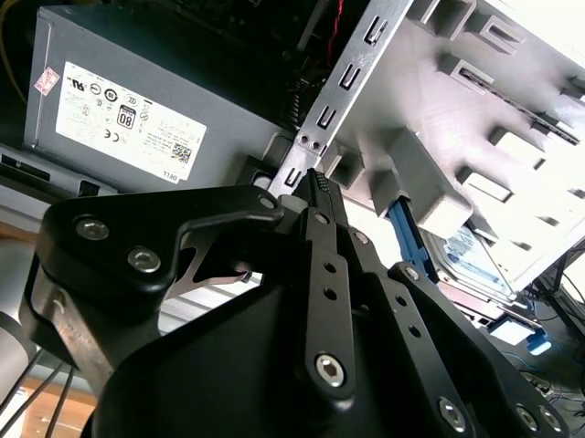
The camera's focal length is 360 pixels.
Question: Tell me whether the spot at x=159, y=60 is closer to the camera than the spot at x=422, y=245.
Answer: yes

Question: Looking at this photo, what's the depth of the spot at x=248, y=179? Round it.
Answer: About 0.20 m.

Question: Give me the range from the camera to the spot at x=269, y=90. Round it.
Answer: 0.25 m.

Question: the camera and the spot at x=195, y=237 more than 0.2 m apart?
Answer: no

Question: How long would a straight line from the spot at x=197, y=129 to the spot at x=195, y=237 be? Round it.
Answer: I'd say 0.12 m.

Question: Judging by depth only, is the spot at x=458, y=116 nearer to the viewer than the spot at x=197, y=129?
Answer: no

